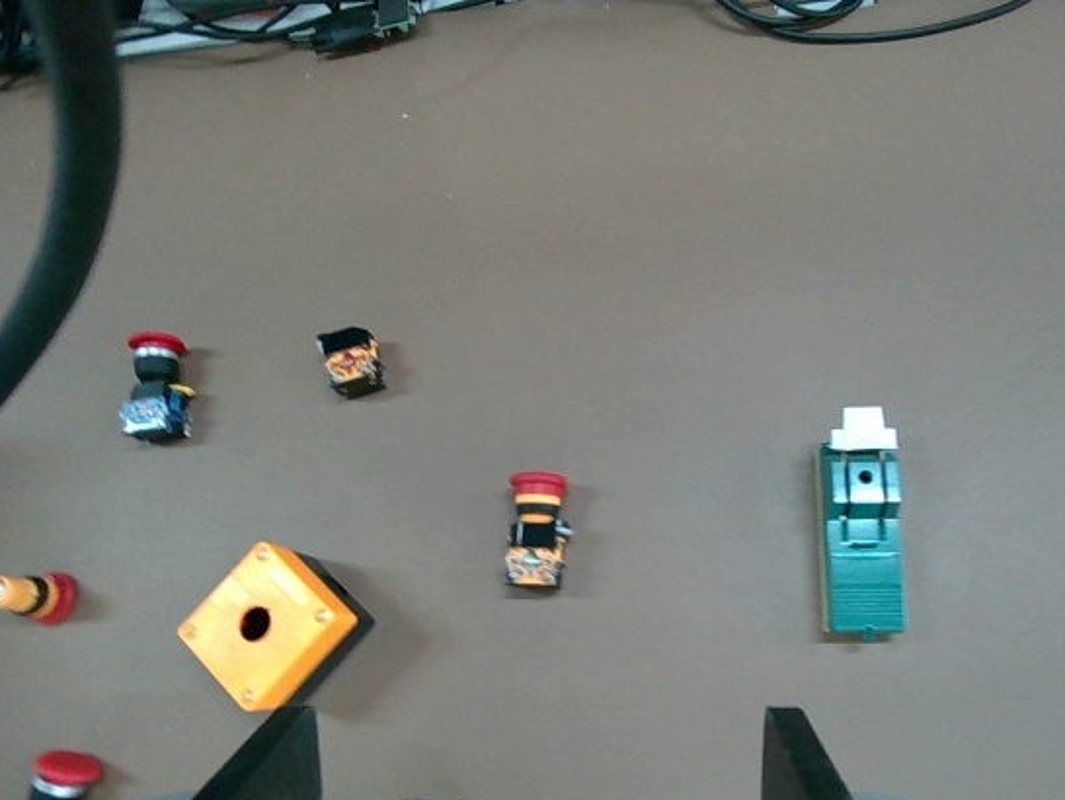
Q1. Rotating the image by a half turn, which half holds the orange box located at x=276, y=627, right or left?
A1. Right.

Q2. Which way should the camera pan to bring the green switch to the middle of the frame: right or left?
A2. Right.

